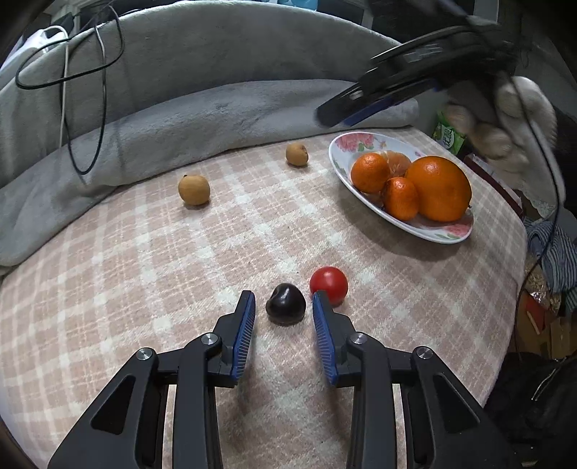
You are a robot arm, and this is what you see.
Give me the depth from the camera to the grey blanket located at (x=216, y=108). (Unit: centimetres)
Around 20.5 cm.
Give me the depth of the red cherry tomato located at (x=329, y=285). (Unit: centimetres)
Around 13.2 cm.
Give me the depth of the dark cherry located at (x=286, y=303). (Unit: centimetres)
Around 12.4 cm.
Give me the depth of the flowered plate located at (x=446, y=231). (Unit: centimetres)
Around 16.9 cm.
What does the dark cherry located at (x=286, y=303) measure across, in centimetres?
That'd be about 2.3 cm.
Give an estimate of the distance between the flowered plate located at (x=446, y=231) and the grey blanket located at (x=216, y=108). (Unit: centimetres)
I get 26.8 cm.
